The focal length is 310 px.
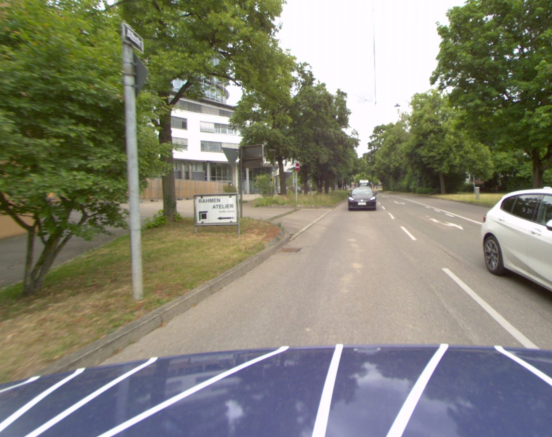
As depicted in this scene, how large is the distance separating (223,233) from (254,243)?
1652 millimetres

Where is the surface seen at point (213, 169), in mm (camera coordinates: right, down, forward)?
(-13440, -11260, 74756)

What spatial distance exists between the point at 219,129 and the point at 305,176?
3445 cm

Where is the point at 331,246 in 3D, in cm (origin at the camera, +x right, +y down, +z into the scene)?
(163, 78, 870)

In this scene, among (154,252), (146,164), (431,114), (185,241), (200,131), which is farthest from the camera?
(200,131)

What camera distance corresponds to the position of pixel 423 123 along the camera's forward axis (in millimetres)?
32134

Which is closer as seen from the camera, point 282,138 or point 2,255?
point 2,255

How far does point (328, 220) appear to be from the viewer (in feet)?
50.9

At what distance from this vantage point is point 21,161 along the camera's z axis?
3957 millimetres

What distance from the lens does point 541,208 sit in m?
3.47

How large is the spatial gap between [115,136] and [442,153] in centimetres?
3407

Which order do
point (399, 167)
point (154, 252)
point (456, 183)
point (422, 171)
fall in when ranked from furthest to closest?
point (399, 167), point (422, 171), point (456, 183), point (154, 252)

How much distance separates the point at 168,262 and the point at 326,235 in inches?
213

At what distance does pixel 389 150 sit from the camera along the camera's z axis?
54.7 metres

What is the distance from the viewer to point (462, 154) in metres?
31.4

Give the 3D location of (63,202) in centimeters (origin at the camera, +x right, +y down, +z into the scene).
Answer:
(-231, -20, 407)

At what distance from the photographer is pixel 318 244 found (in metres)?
9.11

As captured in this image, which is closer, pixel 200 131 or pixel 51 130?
pixel 51 130

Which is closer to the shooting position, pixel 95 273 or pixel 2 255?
pixel 95 273

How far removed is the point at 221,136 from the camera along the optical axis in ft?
198

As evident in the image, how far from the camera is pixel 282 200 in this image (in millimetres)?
21516

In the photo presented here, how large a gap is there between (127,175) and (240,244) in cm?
437

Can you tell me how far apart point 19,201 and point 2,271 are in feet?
17.9
